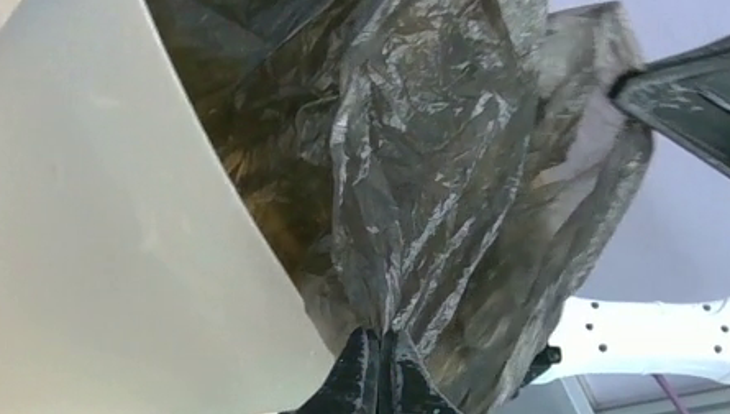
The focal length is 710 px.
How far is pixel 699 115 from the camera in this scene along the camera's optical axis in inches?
11.97

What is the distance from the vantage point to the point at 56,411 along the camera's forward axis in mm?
337

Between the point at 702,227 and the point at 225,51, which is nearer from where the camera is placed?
the point at 225,51

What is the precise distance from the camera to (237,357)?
0.239 metres

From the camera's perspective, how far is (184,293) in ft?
0.762

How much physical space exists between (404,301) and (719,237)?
695mm

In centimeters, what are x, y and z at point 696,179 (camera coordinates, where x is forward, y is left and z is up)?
(73.2, -34.6, 2.8)

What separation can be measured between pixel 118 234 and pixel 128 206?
15 millimetres

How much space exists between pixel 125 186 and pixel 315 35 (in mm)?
85

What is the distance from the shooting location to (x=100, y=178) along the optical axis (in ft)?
0.767

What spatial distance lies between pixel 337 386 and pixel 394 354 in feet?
0.066

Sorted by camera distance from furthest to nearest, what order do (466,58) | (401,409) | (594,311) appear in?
(594,311) → (466,58) → (401,409)

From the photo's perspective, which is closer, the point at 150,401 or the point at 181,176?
the point at 181,176

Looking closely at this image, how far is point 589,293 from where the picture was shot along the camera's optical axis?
32.86 inches

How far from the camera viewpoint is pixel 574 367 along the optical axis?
530 millimetres

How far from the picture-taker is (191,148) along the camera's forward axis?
204 mm

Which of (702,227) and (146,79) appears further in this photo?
(702,227)

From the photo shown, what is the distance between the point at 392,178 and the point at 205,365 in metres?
0.126

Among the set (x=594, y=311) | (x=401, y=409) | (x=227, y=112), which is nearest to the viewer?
(x=401, y=409)

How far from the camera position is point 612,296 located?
82.9cm

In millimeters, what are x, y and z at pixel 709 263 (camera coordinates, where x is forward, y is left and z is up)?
(752, -372, -61)

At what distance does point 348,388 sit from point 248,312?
122mm

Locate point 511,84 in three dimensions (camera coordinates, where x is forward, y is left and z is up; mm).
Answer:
(190, -39, 32)
